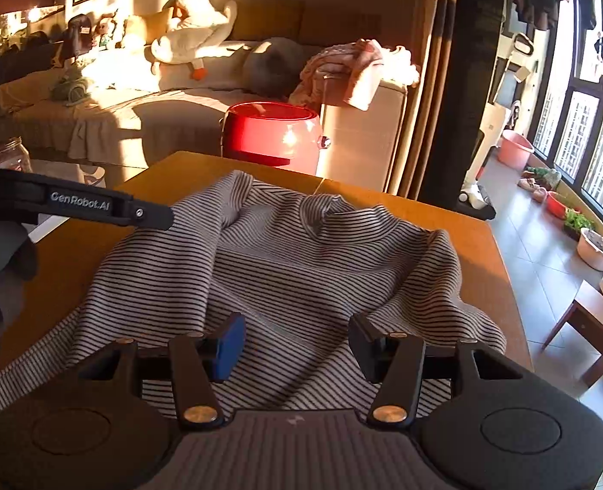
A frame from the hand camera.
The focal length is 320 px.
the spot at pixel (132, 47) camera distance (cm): 156
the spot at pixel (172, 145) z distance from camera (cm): 109
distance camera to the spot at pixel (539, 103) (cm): 281
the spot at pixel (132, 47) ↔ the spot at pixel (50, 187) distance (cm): 211
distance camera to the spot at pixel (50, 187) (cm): 13
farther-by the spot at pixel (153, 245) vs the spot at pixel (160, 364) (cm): 16
